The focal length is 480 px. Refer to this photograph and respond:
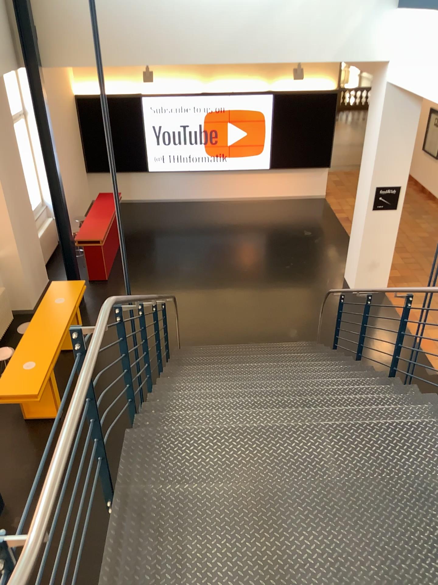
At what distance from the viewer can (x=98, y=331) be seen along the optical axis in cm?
189

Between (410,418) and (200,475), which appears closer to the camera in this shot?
(200,475)

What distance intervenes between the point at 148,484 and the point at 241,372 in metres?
2.01

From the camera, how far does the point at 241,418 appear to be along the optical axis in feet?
9.89

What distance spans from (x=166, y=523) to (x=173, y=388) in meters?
1.51

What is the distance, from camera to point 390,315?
4840mm

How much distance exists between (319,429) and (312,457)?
0.25 m

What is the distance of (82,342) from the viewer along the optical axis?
6.17 feet

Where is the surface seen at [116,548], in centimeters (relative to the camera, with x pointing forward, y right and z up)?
(219, -46, -119)

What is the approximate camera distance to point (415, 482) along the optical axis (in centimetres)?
248

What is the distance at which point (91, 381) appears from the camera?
239cm

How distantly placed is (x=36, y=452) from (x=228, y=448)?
126 centimetres

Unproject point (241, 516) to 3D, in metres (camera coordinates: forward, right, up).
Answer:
(2.32, 0.11, -1.10)

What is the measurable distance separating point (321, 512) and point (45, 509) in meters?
1.50

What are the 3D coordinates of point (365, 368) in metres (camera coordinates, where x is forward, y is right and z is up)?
(4.80, 1.46, -0.81)

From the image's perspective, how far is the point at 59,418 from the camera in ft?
5.31

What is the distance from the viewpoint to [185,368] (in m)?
4.55

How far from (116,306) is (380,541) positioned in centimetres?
183

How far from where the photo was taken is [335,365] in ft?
16.0
